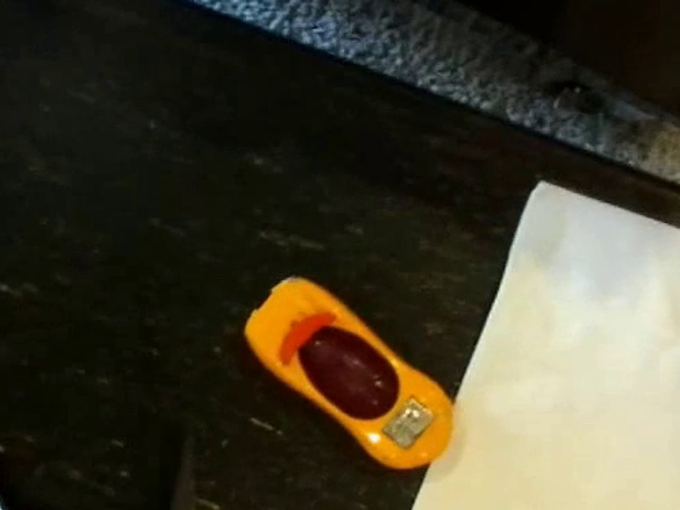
Operator: How far into the scene is the white napkin located at (622, 487), counting from the camera?
Robot: About 12.5 inches.
Operator: Could you tell me how far apart the spot at (543, 350) and the white napkin located at (622, 487) really are?
Robot: About 2.0 inches.
Operator: What's the length of the vector from the spot at (476, 159) to the spot at (271, 391)?
Robot: About 3.9 inches.
Operator: How much distance separates the camera from the spot at (555, 282)?
Robot: About 12.6 inches.
Operator: 6.9 inches — is the spot at (536, 460) closer than that to the camera? (yes/no)
Robot: No.
